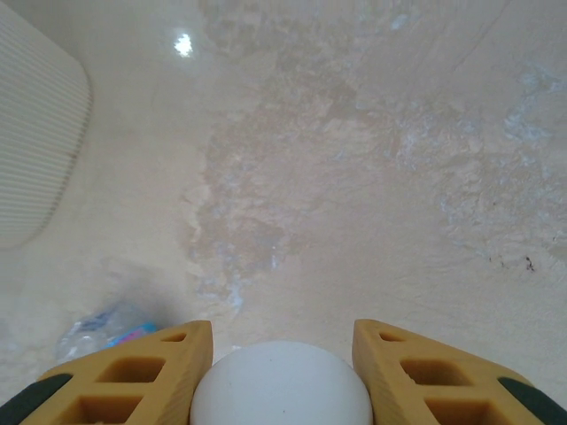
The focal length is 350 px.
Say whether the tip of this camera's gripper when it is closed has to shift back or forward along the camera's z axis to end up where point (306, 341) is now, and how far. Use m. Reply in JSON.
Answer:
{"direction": "forward", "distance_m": 0.174}

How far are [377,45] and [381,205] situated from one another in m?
0.130

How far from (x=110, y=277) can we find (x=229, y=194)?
0.131 metres

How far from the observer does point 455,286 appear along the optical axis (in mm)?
250

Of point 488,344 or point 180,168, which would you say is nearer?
point 488,344

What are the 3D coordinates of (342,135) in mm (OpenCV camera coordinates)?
(49, -60, 278)

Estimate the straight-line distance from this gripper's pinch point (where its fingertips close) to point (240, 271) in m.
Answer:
0.193

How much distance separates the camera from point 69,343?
252 millimetres

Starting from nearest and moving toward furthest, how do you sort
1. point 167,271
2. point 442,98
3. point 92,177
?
point 442,98, point 167,271, point 92,177

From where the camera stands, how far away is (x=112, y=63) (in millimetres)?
330

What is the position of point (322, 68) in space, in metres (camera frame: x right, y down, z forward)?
(0.034, -0.117, 0.287)

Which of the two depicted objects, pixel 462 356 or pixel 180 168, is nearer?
pixel 462 356

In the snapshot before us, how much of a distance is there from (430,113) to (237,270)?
0.194 m

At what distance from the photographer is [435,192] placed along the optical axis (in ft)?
0.851

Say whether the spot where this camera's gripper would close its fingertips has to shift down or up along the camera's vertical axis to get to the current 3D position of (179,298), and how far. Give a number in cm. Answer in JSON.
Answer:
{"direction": "down", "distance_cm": 4.0}

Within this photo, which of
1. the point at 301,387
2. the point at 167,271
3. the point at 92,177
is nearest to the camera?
the point at 301,387

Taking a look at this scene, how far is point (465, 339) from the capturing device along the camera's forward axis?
9.66 inches

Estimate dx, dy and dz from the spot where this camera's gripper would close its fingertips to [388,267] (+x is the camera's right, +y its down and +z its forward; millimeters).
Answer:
(79, 9, 167)

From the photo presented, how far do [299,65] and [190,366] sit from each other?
0.891 feet

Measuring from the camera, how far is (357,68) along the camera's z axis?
0.281 metres

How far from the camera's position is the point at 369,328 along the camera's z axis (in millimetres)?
85

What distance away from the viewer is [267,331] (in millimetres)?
274

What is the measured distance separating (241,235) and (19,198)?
18.2cm

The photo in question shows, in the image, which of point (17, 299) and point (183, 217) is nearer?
point (183, 217)

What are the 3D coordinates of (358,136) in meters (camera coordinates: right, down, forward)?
(0.061, -0.058, 0.275)

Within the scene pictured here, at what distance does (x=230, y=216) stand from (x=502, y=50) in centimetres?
24.5

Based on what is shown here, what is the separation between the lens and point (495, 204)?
0.250 metres
